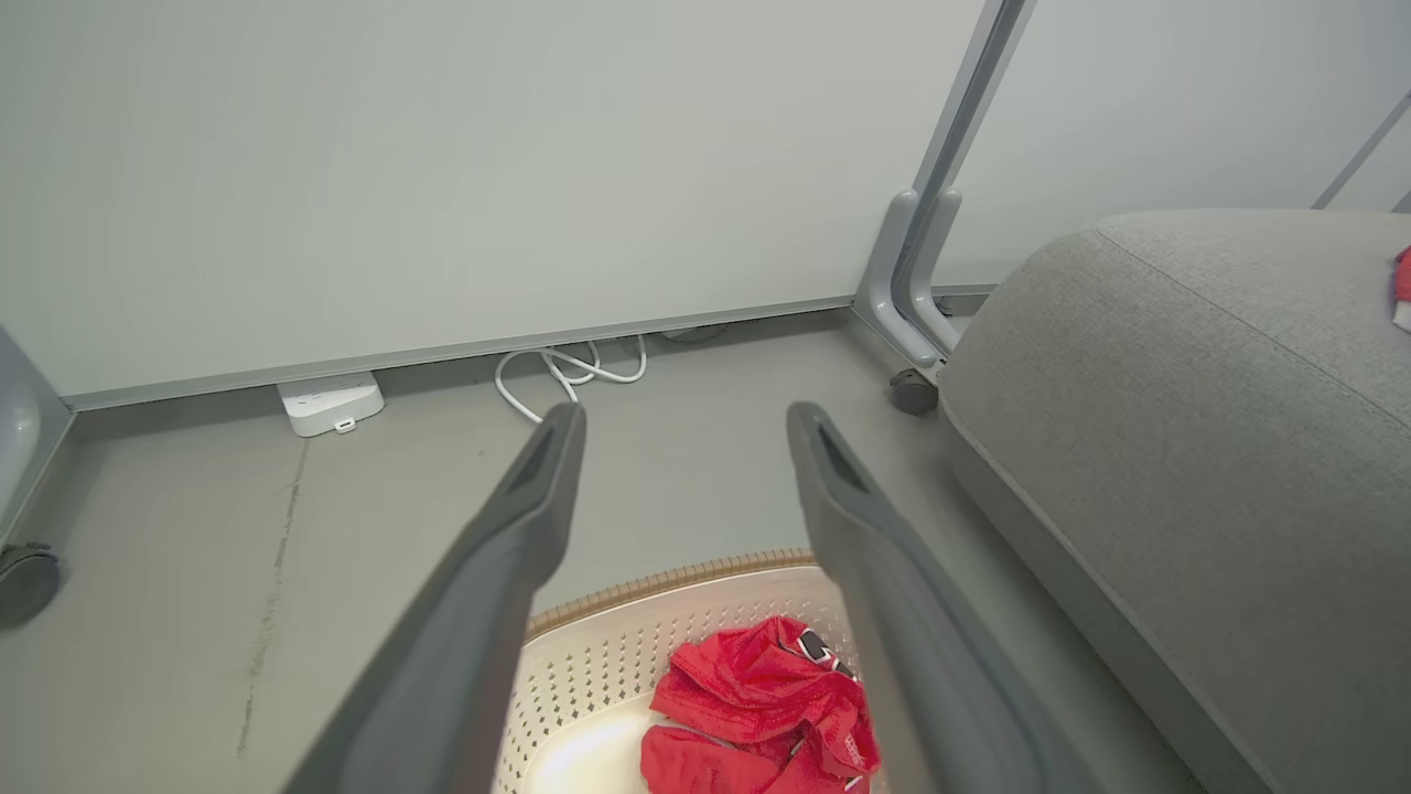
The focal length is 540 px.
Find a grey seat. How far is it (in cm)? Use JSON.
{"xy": [1177, 373], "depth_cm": 36.9}
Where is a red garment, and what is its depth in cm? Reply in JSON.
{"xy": [766, 698], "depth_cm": 35.6}
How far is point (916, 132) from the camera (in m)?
0.646
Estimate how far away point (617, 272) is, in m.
0.621
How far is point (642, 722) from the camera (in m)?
0.408
